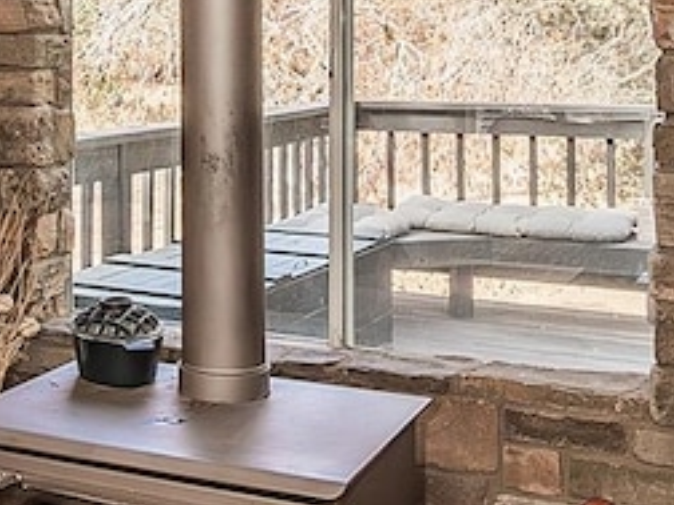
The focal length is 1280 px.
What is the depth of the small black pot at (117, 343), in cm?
261.5
